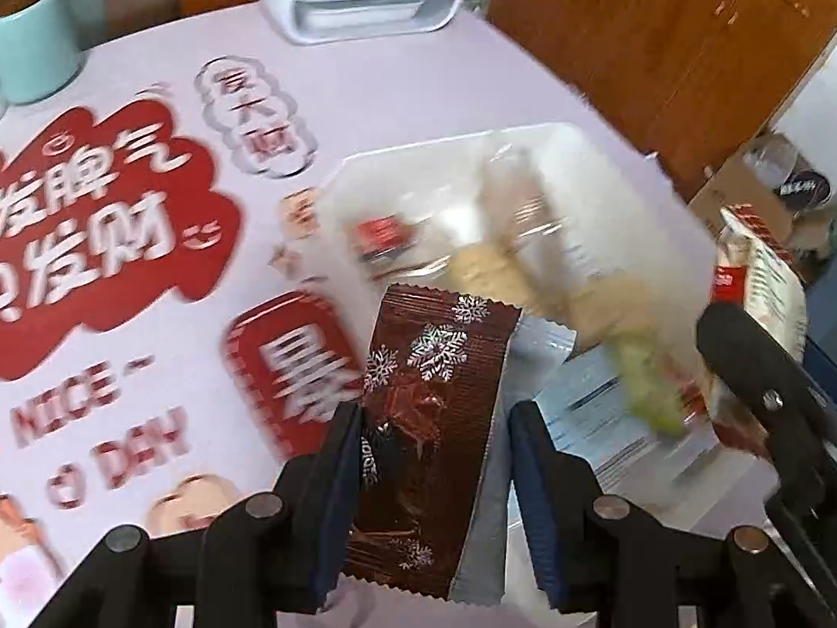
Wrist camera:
Tell me: the bench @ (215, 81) or the brown snowflake-print snack packet, which is nearer the camera?

The brown snowflake-print snack packet sits closer.

Tell me how wide the brown snowflake-print snack packet is. Answer in centimetres. No need to be exact.

Maybe 3 cm.

